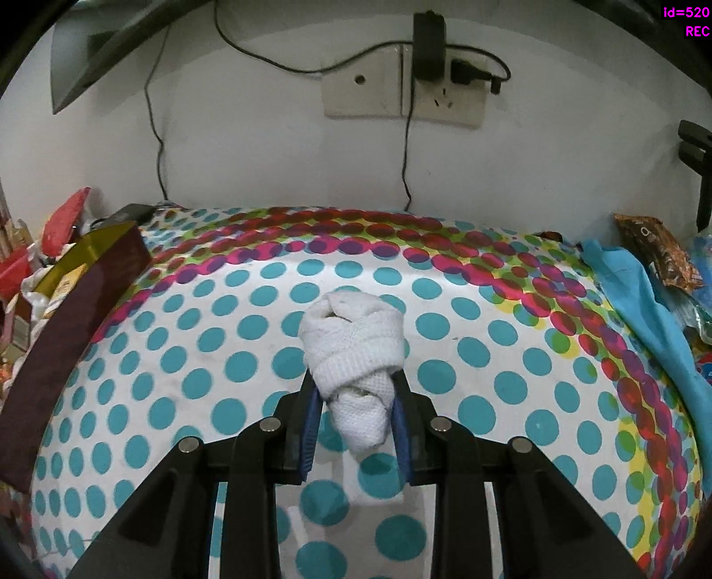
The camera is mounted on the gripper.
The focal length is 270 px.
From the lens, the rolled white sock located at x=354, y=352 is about ninety-nine millimetres away.
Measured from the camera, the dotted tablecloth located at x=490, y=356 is one hundred sixty-five millimetres away.
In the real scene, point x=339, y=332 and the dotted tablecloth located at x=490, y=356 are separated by one hundred fifteen millimetres, point to point.
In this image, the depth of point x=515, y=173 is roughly two hundred forty-eight millimetres.
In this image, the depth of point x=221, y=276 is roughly two hundred thirty-seven millimetres.
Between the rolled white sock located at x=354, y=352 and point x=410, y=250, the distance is one hundred eighty millimetres.
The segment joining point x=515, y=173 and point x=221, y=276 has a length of three hundred thirty-three millimetres.
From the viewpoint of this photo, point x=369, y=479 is one hundred sixteen millimetres away.
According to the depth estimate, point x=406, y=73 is one hundred ninety-nine millimetres from the camera.
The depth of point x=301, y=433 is seventy-four millimetres.
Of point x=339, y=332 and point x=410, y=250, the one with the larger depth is point x=410, y=250.
